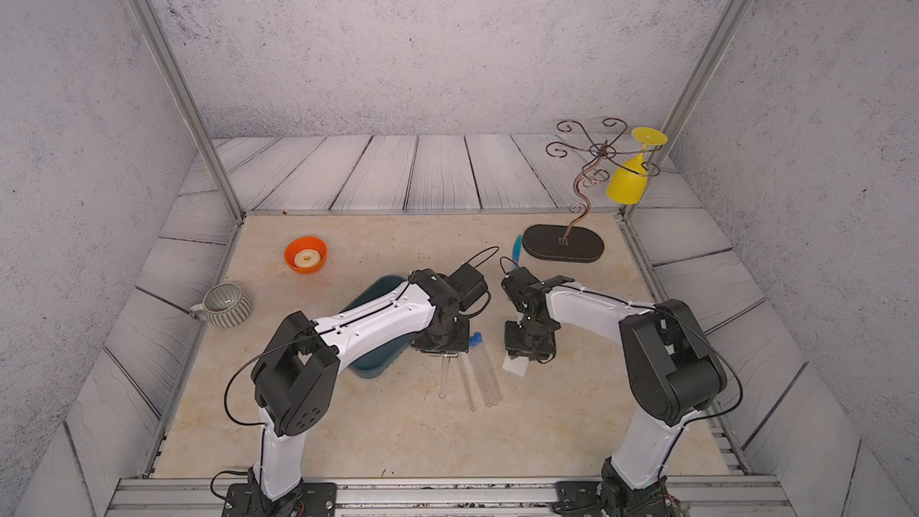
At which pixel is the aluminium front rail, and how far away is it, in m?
(446, 509), 0.753 m
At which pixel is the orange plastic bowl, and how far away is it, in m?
(305, 255), 1.086 m
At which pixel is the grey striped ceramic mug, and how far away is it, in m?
(225, 305), 1.021 m
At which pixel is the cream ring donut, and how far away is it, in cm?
(308, 257), 108.3 cm
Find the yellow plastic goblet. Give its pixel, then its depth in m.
(620, 184), 0.960 m
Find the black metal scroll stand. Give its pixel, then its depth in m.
(553, 243), 1.139 m
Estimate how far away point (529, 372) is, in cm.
90.9
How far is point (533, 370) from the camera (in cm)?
91.6
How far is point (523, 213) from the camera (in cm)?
124.2
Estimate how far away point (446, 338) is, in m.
0.73
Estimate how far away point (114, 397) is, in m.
0.75
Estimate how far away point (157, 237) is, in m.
0.89
